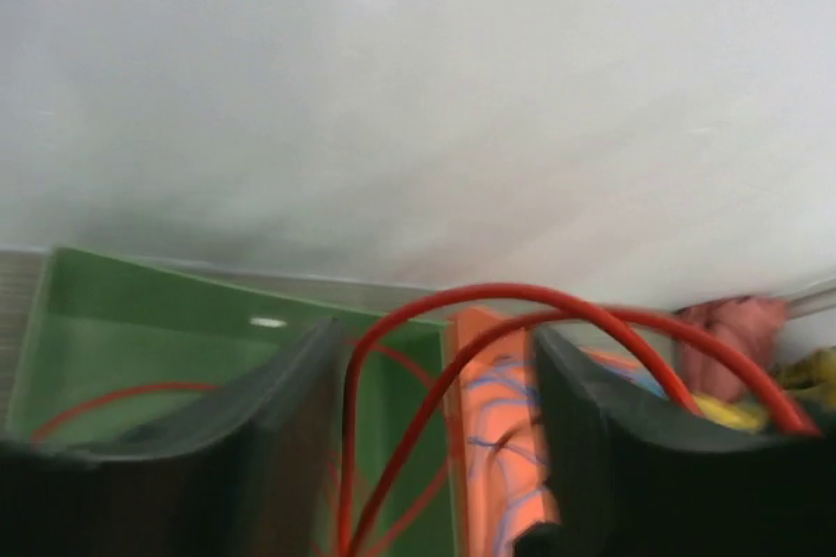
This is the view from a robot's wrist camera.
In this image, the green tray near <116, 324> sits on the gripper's left.
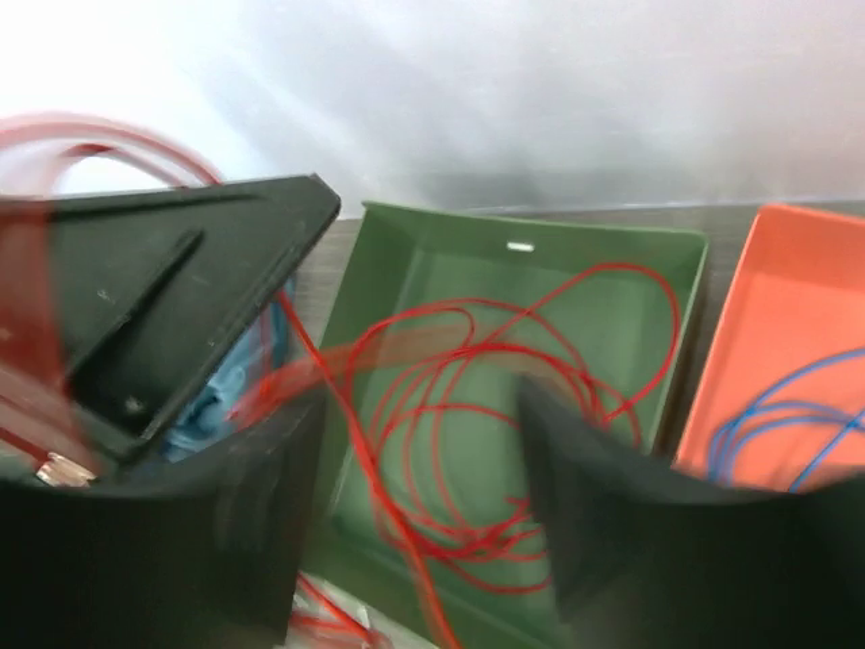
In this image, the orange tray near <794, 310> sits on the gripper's right.
